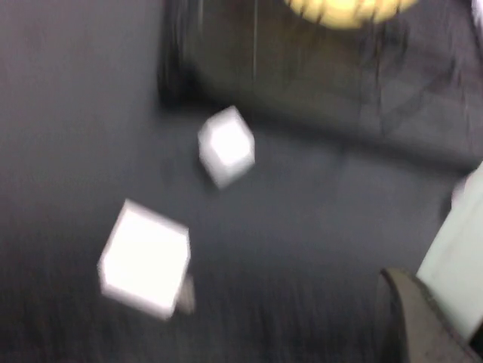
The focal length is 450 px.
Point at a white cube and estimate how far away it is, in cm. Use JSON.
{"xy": [225, 138], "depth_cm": 42.6}
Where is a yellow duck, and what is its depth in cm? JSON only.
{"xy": [337, 14], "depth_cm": 55.3}
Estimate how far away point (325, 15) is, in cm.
55.4
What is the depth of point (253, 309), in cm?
39.8
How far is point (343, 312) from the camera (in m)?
0.088
